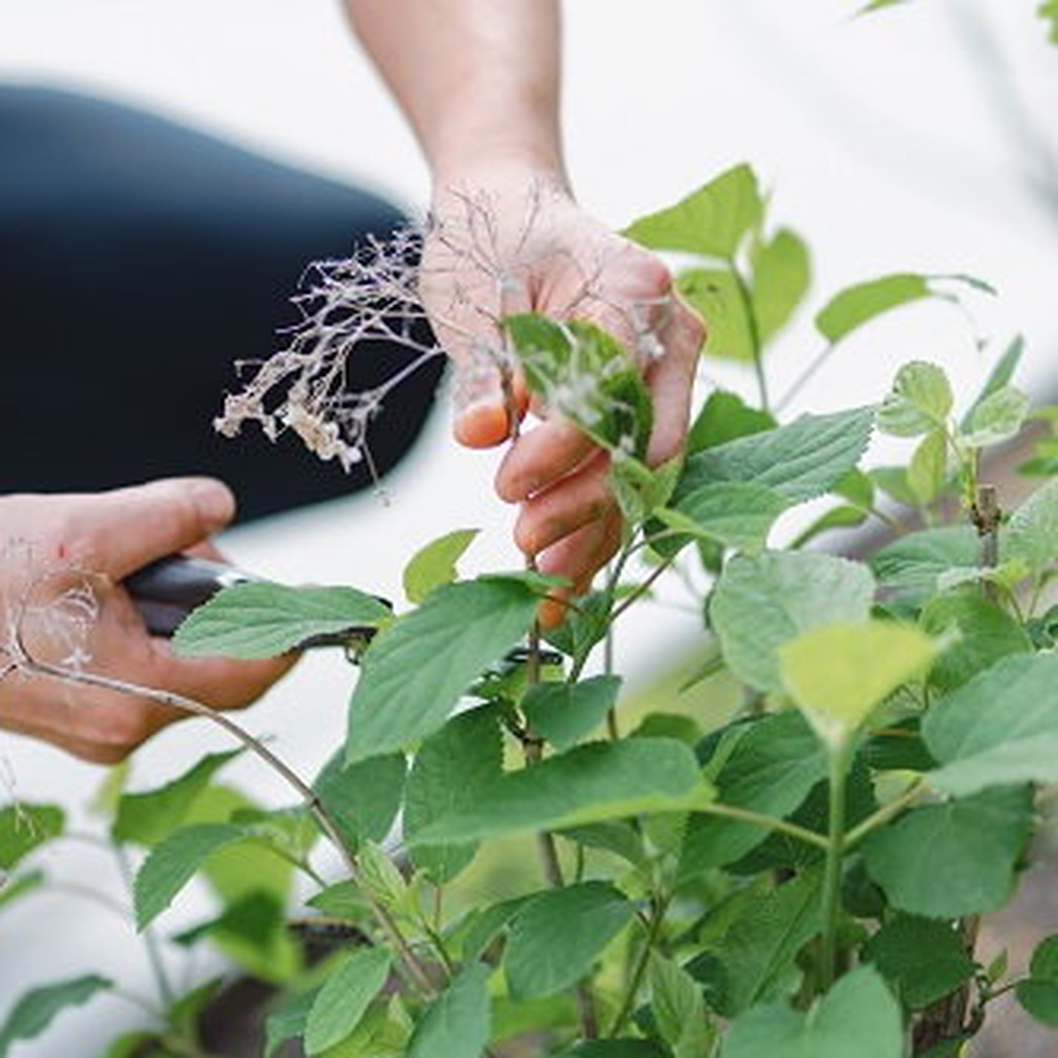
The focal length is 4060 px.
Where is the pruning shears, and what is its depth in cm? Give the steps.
Position in the image: (210, 578)
Edges: (121, 581), (559, 666)
Span in the image = sqrt((559 - 121)**2 + (666 - 581)**2) = 446 px
Physical span ~ 17.3 cm
Depth = focal length * physical span / span in the image = 4060 * 17.3 / 446 = 157.5 cm
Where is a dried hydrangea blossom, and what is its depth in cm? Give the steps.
Position in the image: (432, 318)
Edges: (216, 419), (609, 248)
Span in the image = sqrt((609 - 216)**2 + (419 - 248)**2) = 429 px
Physical span ~ 15.1 cm
Depth = focal length * physical span / span in the image = 4060 * 15.1 / 429 = 142.9 cm
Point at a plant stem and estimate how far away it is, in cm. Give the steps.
Position in the image: (283, 774)
Edges: (17, 647), (435, 983)
Span in the image = sqrt((435 - 17)**2 + (983 - 647)**2) = 536 px
Physical span ~ 18.5 cm
Depth = focal length * physical span / span in the image = 4060 * 18.5 / 536 = 140.1 cm
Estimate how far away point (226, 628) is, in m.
1.379
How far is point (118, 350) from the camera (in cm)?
223.3
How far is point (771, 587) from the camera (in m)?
1.299
